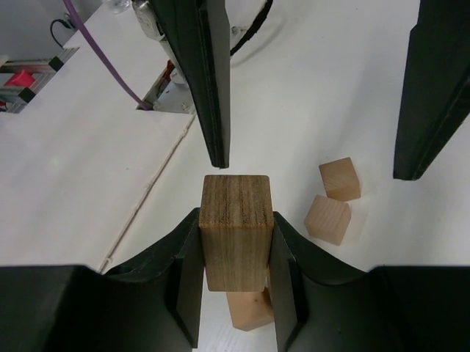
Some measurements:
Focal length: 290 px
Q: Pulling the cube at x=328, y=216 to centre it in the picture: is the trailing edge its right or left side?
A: Right
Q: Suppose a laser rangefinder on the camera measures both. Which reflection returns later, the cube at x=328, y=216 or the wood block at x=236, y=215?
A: The cube
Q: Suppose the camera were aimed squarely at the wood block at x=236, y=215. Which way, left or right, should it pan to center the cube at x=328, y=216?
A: Right
